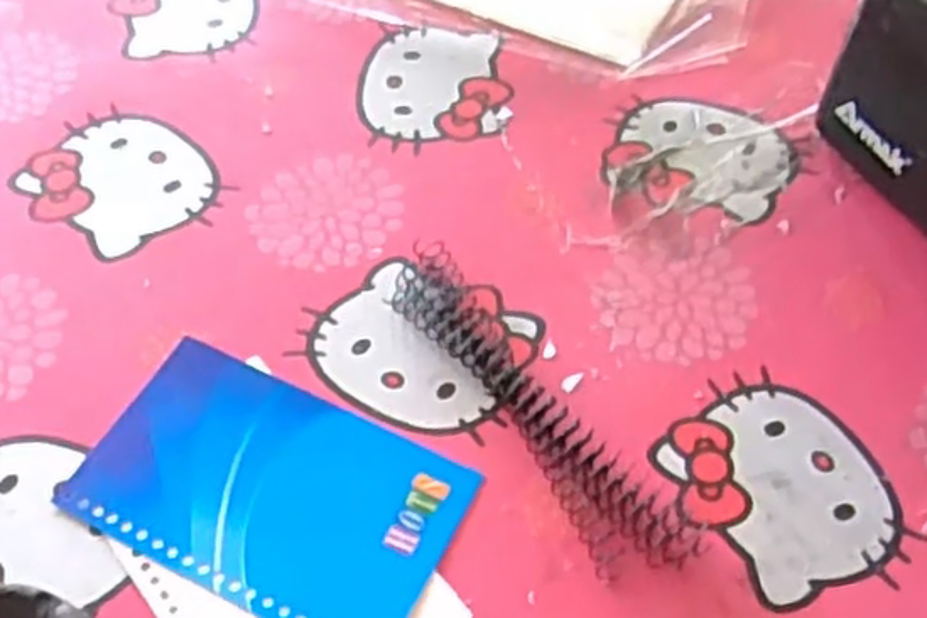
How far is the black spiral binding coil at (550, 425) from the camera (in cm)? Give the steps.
Opposite edges: (403, 270), (678, 565)
Actual span ≈ 15.0 cm
Apparent span = √((678 - 403)² + (565 - 270)²) = 403 px
Focal length ≈ 1050 px
Distance from the camera = focal length × actual span / apparent span = 1050 × 15.0 / 403 = 39.1 cm
